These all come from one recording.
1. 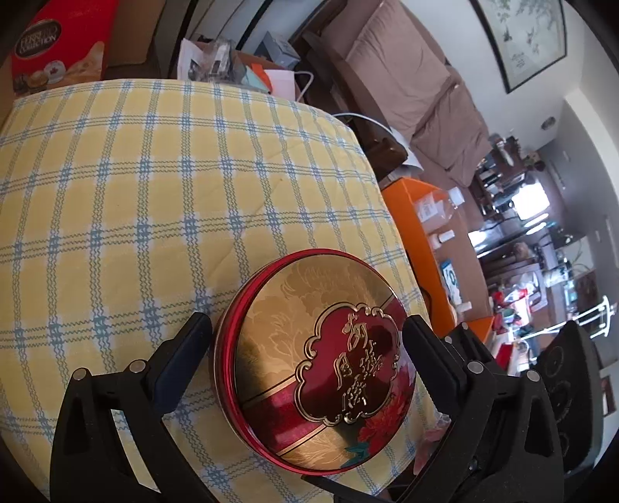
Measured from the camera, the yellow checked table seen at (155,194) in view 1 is 119mm away.
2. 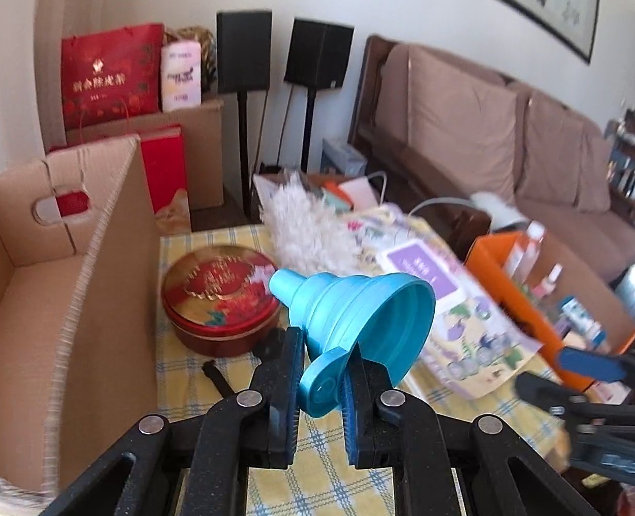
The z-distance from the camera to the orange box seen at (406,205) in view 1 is 303mm.
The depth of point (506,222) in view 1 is 2922mm.
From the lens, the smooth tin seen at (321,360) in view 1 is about 91mm away.
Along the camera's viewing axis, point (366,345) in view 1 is 105mm out.
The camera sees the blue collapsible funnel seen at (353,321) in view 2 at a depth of 98mm.
